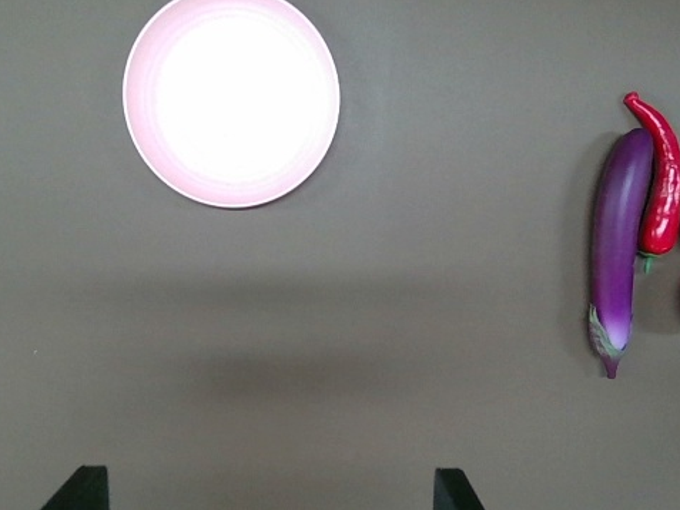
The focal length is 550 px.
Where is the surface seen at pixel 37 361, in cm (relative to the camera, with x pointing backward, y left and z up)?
(-54.1, 30.8, -10.8)

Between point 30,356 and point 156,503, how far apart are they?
204mm

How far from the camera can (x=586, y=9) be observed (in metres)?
0.545

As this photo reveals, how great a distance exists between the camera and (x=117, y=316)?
543mm

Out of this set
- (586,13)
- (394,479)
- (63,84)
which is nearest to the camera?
(63,84)

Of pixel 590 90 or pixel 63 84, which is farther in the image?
pixel 590 90

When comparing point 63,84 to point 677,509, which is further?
point 677,509

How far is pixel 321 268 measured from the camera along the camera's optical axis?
554mm

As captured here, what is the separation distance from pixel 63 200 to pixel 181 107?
14.8 cm

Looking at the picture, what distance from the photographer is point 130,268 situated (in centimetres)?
53.7

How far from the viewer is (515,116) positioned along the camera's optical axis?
1.813 ft

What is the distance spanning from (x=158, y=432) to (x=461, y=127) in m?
0.436

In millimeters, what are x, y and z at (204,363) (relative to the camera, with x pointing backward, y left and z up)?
(-557, 139, -112)

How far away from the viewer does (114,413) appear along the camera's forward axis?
555 mm

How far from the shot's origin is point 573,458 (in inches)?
23.82

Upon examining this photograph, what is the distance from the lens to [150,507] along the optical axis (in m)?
0.571

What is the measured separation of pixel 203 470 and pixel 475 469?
0.292 m

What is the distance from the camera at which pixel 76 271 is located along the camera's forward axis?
53.3 cm

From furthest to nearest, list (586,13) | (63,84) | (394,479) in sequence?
1. (394,479)
2. (586,13)
3. (63,84)

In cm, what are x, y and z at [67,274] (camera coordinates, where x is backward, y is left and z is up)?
(-53.3, 27.1, -1.9)

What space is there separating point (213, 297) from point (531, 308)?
32.6cm

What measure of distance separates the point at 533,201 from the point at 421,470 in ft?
1.003

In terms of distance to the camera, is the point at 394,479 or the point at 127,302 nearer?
the point at 127,302
